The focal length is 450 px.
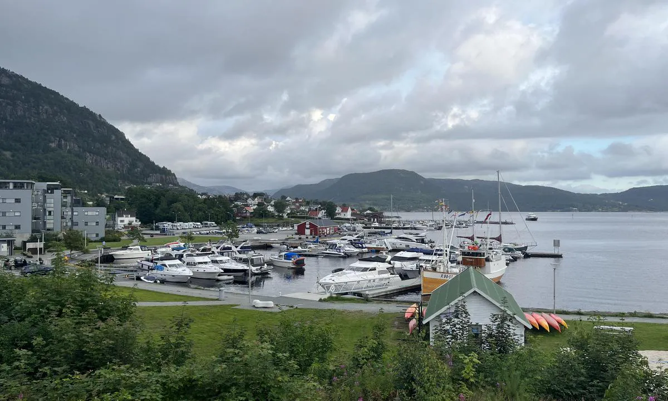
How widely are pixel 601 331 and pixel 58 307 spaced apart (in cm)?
1303

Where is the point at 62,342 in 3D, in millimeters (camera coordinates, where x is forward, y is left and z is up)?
(9539, 5796, -3026)

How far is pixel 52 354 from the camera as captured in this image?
9.65 m

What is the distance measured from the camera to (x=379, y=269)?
1692 inches

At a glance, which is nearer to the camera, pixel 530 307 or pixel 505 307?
pixel 505 307

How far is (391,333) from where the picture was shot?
754 inches

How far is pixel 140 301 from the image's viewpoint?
2458cm

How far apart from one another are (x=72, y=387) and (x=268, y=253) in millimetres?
67203

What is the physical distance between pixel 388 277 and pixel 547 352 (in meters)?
26.3

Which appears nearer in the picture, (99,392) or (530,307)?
(99,392)

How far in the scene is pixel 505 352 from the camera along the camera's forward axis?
11.3 meters

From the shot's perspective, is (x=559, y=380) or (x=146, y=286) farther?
(x=146, y=286)

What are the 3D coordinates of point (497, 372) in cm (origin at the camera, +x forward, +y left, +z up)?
(948, -347, -366)

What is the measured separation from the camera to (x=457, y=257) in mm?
60469

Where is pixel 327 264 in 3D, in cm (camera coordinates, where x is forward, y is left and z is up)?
(6341, 99, -913)

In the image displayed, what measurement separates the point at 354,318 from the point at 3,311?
14284 millimetres

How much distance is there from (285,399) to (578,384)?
6.05 meters

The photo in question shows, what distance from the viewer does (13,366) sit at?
8.80 metres

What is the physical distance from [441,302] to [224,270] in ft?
116

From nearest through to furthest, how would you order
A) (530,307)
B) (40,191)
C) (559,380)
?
(559,380) → (530,307) → (40,191)

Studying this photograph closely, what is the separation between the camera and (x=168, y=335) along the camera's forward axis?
1050cm

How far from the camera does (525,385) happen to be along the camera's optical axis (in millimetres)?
8852

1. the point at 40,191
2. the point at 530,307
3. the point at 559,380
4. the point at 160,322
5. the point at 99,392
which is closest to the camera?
the point at 99,392
